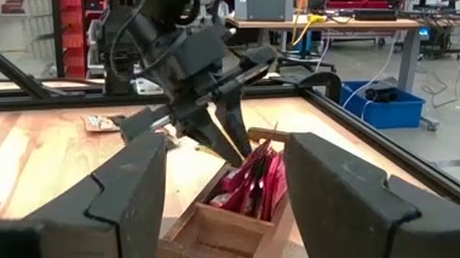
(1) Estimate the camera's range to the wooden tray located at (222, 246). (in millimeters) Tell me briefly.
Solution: The wooden tray is at a depth of 344 millimeters.
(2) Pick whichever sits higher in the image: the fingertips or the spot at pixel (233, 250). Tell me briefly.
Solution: The fingertips are higher in the image.
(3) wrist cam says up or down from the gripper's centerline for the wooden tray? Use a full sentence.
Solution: In image space, the end effector points at the wooden tray after moving down.
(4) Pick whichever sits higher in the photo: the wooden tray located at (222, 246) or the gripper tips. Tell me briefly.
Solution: In the photo, the gripper tips appear higher than the wooden tray located at (222, 246).
